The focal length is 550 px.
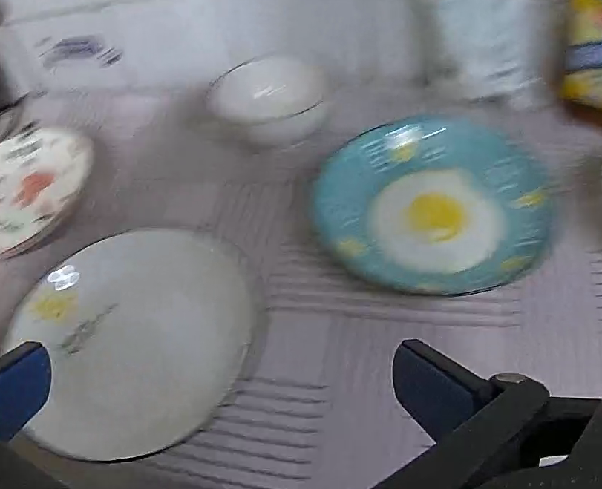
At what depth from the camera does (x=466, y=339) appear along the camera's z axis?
37.8cm

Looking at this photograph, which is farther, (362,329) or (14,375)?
(362,329)

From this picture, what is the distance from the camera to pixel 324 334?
0.398m

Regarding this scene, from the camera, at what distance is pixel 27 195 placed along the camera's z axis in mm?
553

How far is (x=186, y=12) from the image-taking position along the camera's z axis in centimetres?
56.9

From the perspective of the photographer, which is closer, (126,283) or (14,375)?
(14,375)

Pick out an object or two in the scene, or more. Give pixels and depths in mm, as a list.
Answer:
- sun drawing (53, 307): 422 mm
- pink-patterned plate (16, 190): 566 mm
- blue fried-egg plate (431, 205): 465 mm

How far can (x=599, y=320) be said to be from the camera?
36.6 cm

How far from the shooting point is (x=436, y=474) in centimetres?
6.6

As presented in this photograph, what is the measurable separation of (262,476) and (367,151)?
0.945 feet

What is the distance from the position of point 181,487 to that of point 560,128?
472 mm

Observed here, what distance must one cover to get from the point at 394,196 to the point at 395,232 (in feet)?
0.136

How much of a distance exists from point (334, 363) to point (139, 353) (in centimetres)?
14.9

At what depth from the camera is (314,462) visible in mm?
335

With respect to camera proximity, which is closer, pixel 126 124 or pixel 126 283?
pixel 126 283

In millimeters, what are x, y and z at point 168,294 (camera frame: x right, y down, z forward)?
(-105, 41, 429)

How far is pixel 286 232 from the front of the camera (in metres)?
0.469

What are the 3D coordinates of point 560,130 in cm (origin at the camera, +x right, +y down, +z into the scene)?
(26.6, -11.0, 50.5)
